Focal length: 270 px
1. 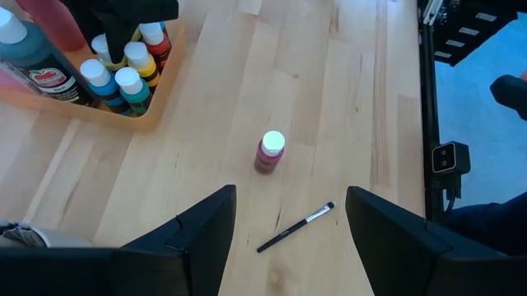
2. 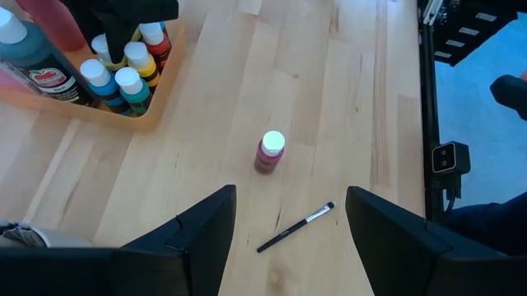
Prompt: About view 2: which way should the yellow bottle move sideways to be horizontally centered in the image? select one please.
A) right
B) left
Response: A

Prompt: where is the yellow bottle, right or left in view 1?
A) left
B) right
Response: A

